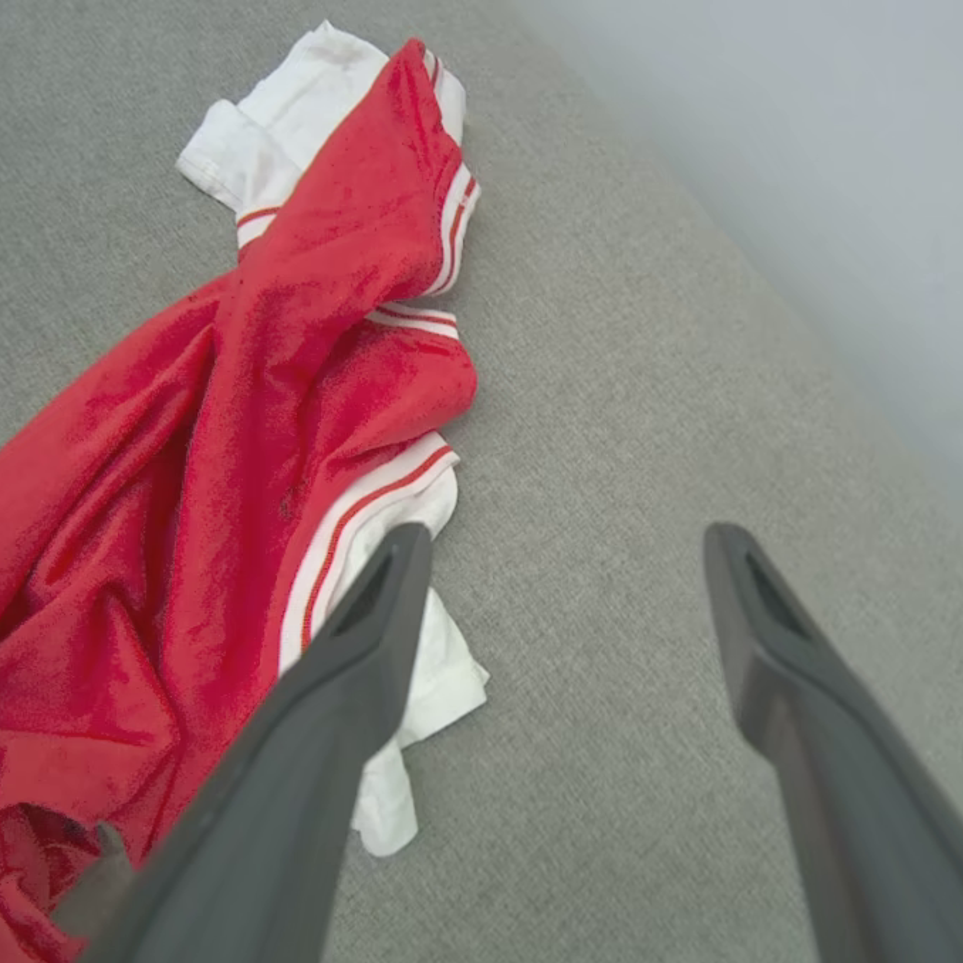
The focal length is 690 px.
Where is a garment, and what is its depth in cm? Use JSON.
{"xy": [14, 708], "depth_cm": 21.1}
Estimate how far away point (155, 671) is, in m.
0.228
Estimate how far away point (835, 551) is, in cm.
33.6
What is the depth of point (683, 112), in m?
0.567
